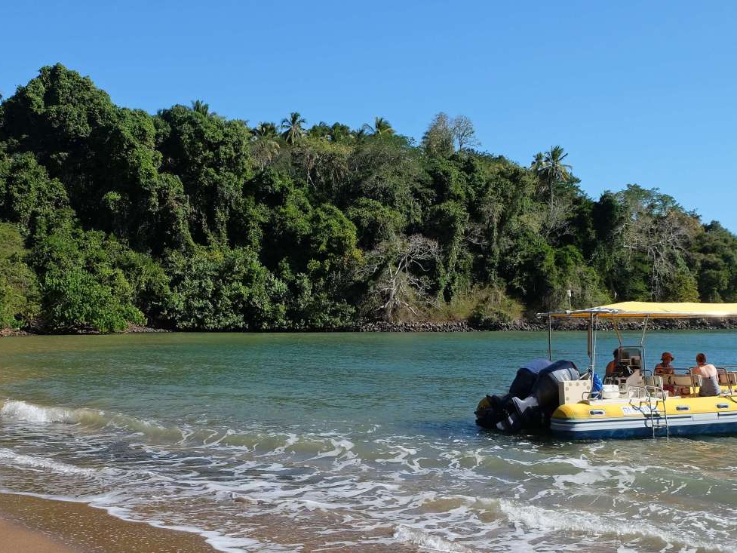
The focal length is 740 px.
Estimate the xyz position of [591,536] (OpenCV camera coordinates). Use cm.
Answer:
(194, 226, 650)

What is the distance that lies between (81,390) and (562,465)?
10.6 m

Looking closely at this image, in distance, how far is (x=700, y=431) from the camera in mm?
11853

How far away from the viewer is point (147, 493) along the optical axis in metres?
7.46

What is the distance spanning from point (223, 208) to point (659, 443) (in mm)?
37113

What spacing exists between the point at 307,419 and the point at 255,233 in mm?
33795

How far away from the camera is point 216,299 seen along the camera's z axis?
4213cm

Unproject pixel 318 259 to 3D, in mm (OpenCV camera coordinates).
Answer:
(-3047, -1061, 45225)

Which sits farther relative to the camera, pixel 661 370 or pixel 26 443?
pixel 661 370

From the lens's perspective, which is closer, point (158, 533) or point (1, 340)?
point (158, 533)

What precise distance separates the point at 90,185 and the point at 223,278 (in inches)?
410

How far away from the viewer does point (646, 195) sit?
5339 centimetres

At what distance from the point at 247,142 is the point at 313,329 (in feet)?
40.8

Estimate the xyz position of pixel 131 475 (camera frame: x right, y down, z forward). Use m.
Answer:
(-2.65, 2.23, 8.26)

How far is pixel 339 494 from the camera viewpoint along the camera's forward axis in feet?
25.5

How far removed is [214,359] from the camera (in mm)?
24005

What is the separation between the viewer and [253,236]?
4545 centimetres

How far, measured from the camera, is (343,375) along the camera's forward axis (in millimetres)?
20006

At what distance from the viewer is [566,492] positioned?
823 centimetres

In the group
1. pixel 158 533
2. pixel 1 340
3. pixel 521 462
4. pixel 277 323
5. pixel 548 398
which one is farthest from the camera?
pixel 277 323

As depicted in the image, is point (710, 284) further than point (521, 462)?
Yes

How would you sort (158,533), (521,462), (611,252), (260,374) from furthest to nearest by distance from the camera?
(611,252)
(260,374)
(521,462)
(158,533)

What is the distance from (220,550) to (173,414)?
757 centimetres
